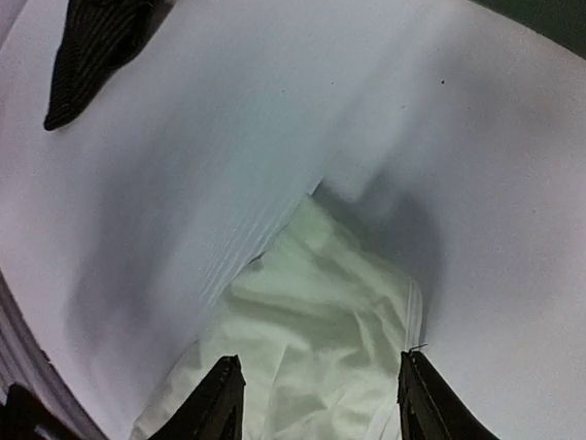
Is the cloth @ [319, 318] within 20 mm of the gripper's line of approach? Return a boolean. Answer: False
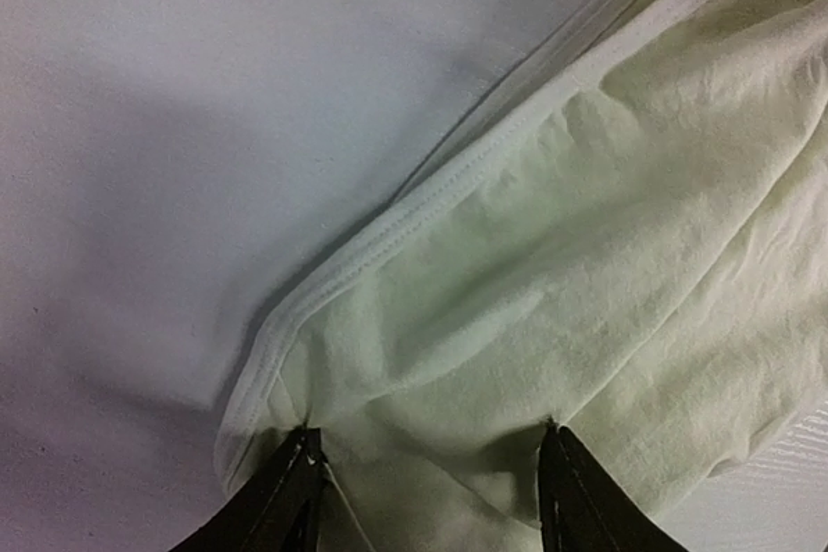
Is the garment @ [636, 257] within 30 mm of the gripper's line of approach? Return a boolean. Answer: False
